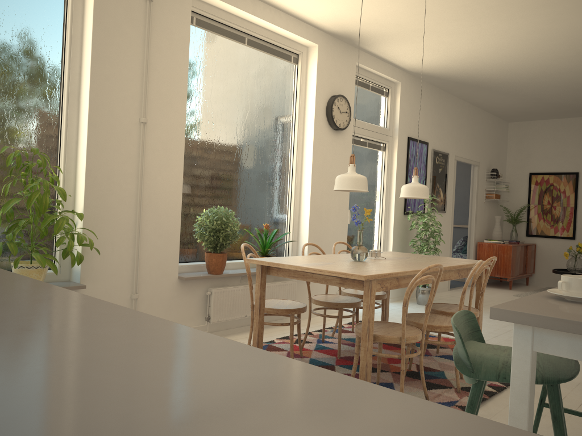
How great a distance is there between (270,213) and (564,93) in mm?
4839

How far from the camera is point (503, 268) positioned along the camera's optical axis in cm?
794

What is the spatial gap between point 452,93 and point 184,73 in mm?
4713

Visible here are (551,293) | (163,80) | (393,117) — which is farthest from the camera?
(393,117)

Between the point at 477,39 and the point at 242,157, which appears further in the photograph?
the point at 477,39

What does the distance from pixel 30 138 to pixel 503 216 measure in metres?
8.18

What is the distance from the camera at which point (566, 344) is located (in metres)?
1.18

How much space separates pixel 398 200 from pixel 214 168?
284 cm

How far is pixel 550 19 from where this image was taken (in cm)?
449

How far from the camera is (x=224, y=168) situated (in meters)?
4.41

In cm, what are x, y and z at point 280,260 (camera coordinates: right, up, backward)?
(-7, -29, -320)

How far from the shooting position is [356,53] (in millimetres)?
5531

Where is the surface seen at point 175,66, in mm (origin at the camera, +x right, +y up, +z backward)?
(-868, 1109, -3781)

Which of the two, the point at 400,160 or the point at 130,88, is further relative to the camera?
the point at 400,160

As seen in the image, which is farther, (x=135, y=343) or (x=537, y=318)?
(x=537, y=318)

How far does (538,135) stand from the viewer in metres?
8.87

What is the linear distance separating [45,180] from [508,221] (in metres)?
7.94

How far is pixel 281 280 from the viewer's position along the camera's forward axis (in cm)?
471

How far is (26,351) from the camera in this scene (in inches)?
18.1

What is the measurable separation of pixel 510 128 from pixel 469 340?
8.42 m

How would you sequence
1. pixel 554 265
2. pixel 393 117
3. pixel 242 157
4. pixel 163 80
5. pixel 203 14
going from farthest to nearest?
pixel 554 265
pixel 393 117
pixel 242 157
pixel 203 14
pixel 163 80

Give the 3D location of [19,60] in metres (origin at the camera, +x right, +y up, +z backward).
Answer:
(-1.69, 0.96, -3.13)

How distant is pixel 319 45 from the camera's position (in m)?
5.05
